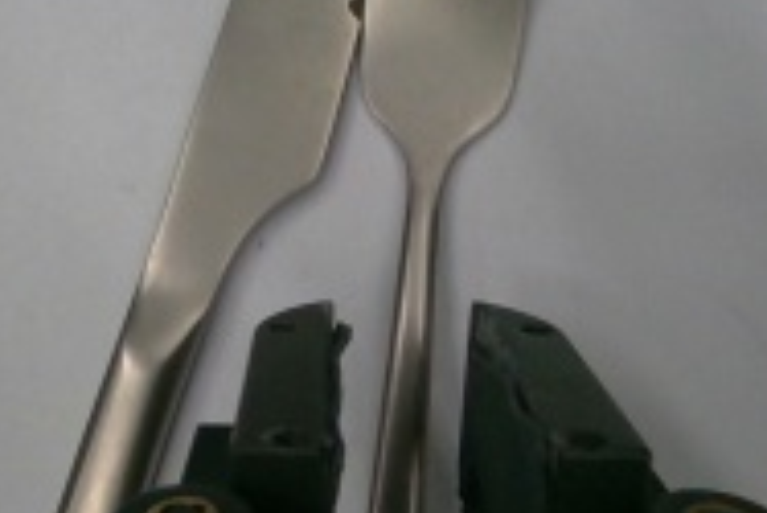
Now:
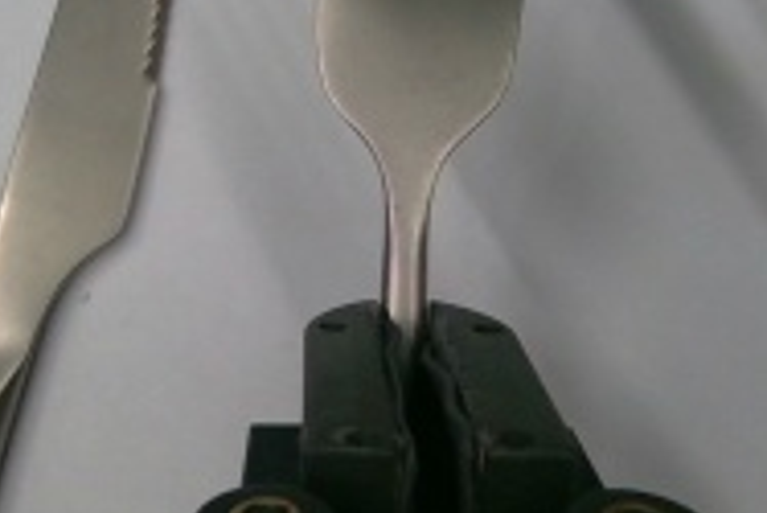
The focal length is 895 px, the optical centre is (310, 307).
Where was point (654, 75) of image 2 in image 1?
out of view
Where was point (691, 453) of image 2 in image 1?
out of view
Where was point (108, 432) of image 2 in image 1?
hidden
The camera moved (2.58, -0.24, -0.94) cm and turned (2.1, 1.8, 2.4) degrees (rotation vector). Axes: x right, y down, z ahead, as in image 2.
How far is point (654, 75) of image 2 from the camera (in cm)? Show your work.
In image 1: out of view, so can't triangulate
Depth ≈ 14.4 cm
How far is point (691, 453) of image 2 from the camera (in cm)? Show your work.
In image 1: out of view, so can't triangulate
Depth ≈ 13.5 cm
